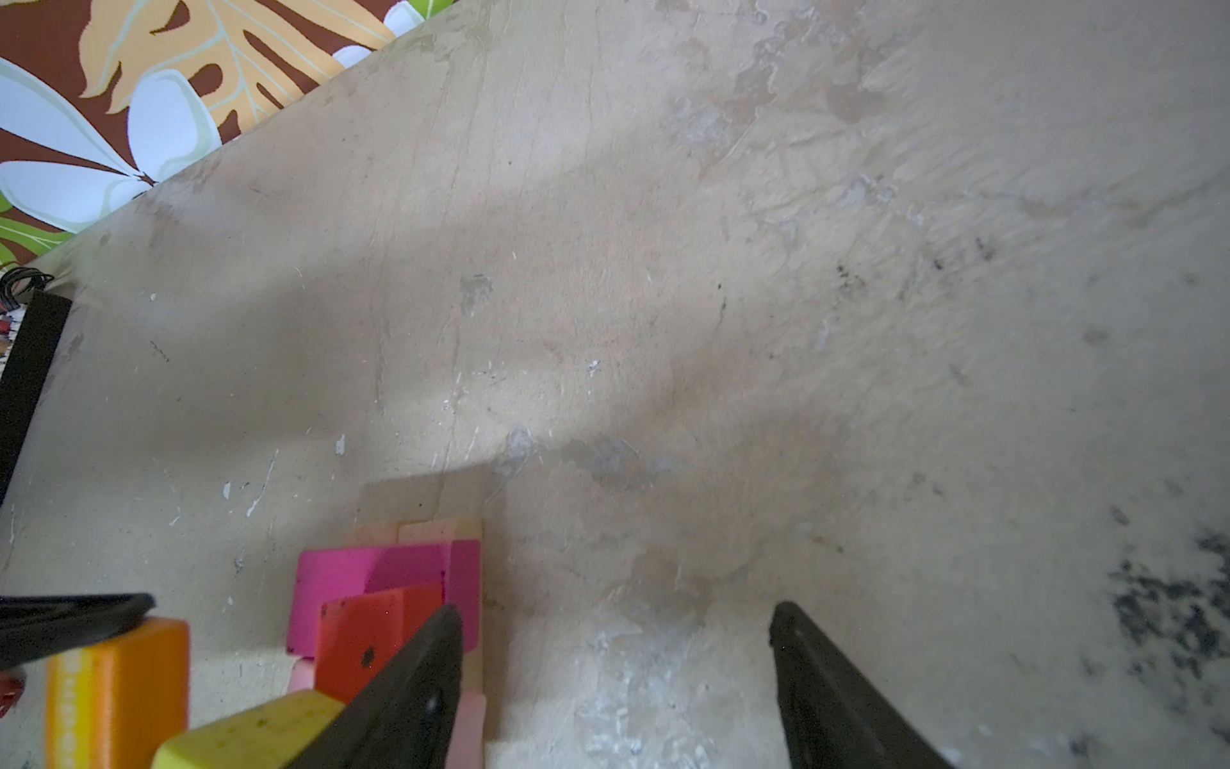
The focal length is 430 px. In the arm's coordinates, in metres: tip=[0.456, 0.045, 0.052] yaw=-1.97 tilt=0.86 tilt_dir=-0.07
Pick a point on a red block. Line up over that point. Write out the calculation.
Red block: at (369, 626)
Where the gripper would land: (654, 605)
Gap right in the picture ≈ -0.062 m
Gap up in the picture ≈ -0.001 m
Picture right, in the arm's axes = (cos(yaw), sin(yaw)) = (cos(-1.97), sin(-1.97)) = (-0.389, -0.921)
Picture up, in the arm's axes = (-sin(yaw), cos(yaw)) = (0.921, -0.389)
Move = gap right * picture right + gap up * picture up = -0.062 * (-0.389, -0.921) + (-0.001) * (0.921, -0.389) = (0.023, 0.057) m
New position = tip + move = (0.456, 0.045) + (0.023, 0.057) = (0.479, 0.102) m
Length of the move = sqrt(0.023^2 + 0.057^2) = 0.061 m
Lined up before the move (within 0.02 m)? 0.061 >= 0.02, so no
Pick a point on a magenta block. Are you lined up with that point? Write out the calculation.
Magenta block: at (348, 572)
Where the gripper would land: (654, 605)
Gap right in the picture ≈ -0.089 m
Gap up in the picture ≈ 0.009 m
Picture right, in the arm's axes = (cos(yaw), sin(yaw)) = (cos(-1.97), sin(-1.97)) = (-0.389, -0.921)
Picture up, in the arm's axes = (-sin(yaw), cos(yaw)) = (0.921, -0.389)
Move = gap right * picture right + gap up * picture up = -0.089 * (-0.389, -0.921) + 0.009 * (0.921, -0.389) = (0.043, 0.078) m
New position = tip + move = (0.456, 0.045) + (0.043, 0.078) = (0.499, 0.123) m
Length of the move = sqrt(0.043^2 + 0.078^2) = 0.089 m
Lined up (within 0.02 m)? 0.089 >= 0.02, so no
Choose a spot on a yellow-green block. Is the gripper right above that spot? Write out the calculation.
Yellow-green block: at (262, 735)
Where the gripper would land: (654, 605)
Gap right in the picture ≈ -0.066 m
Gap up in the picture ≈ -0.017 m
Picture right, in the arm's axes = (cos(yaw), sin(yaw)) = (cos(-1.97), sin(-1.97)) = (-0.389, -0.921)
Picture up, in the arm's axes = (-sin(yaw), cos(yaw)) = (0.921, -0.389)
Move = gap right * picture right + gap up * picture up = -0.066 * (-0.389, -0.921) + (-0.017) * (0.921, -0.389) = (0.010, 0.067) m
New position = tip + move = (0.456, 0.045) + (0.010, 0.067) = (0.466, 0.112) m
Length of the move = sqrt(0.010^2 + 0.067^2) = 0.068 m
Lined up (within 0.02 m)? 0.068 >= 0.02, so no
